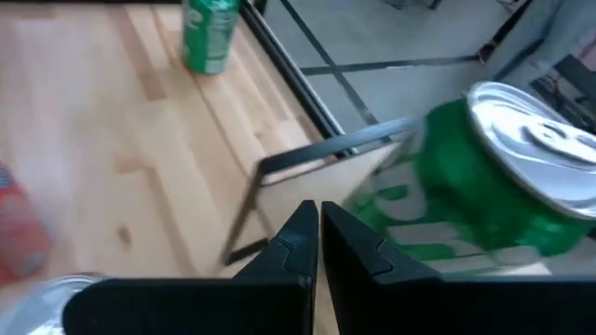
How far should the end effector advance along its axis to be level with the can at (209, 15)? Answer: 307 millimeters
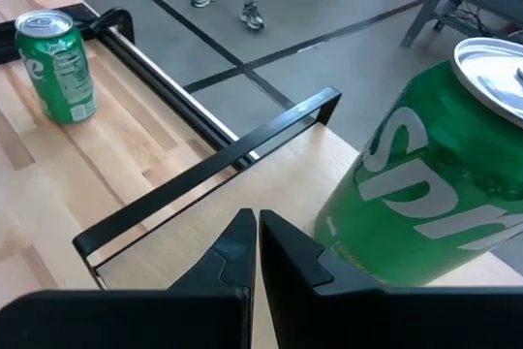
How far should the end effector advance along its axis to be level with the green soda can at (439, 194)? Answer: 8 millimeters
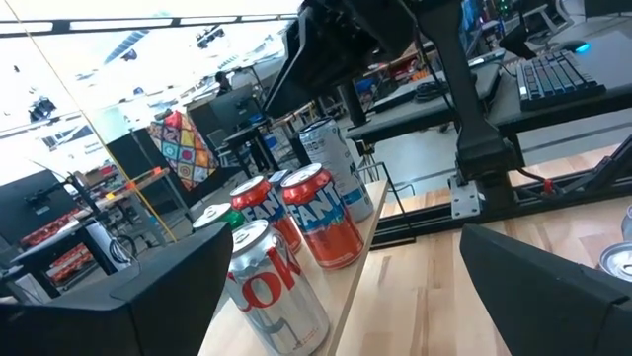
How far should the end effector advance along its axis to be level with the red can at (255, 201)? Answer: 312 millimeters
